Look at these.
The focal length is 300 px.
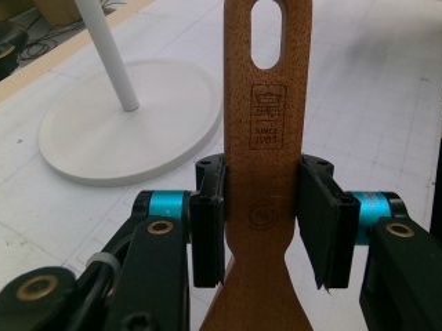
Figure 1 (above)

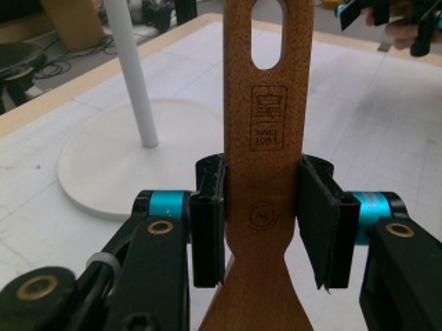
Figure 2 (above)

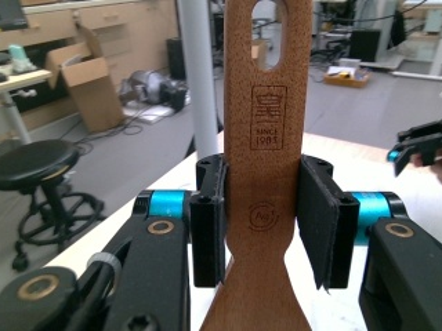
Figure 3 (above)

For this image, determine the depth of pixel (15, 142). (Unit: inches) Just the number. 85.3
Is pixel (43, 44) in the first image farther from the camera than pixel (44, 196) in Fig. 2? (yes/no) Yes.
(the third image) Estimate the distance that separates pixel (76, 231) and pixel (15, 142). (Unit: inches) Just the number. 52.8
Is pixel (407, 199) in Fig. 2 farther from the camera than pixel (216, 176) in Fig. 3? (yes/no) Yes.
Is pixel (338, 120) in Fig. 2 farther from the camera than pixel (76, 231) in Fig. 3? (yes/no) No.
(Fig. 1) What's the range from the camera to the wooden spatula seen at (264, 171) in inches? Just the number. 3.8
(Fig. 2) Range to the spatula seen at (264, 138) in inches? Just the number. 3.7
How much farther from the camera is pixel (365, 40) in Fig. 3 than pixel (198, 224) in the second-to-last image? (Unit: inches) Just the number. 123.8
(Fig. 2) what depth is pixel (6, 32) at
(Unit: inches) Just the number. 89.2
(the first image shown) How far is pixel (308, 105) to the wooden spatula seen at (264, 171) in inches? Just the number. 10.4
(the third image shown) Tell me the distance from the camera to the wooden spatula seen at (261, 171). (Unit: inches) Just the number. 3.8
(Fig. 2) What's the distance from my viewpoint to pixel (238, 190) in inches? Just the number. 3.8
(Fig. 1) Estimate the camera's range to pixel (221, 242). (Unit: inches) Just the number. 3.0
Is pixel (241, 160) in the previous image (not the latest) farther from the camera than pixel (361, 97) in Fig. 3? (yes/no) No.
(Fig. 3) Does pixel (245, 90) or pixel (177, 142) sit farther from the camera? pixel (177, 142)
